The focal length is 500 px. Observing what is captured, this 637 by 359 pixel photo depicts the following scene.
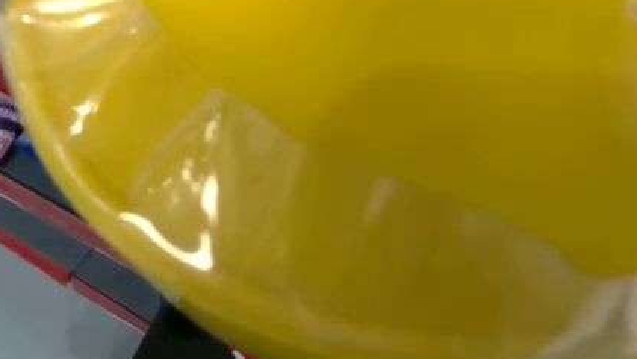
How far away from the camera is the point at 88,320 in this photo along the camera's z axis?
1.120m

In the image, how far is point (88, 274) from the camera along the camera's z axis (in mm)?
1118

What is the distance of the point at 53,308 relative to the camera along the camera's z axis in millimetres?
1139

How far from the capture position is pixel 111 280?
110.3cm

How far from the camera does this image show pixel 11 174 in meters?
0.790

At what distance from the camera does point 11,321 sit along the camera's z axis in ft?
3.724

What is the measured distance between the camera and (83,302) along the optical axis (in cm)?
113.8
